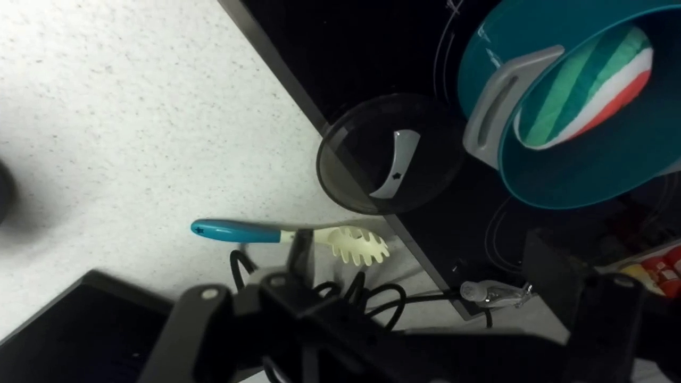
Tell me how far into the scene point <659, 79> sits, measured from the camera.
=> 21.5 cm
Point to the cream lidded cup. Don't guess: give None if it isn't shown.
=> None
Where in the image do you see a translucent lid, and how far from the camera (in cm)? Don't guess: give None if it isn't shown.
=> <378, 155>, 28.1 cm
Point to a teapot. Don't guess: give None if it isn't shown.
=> None
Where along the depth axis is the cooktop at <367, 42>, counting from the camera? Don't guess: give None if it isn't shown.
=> 23.0 cm
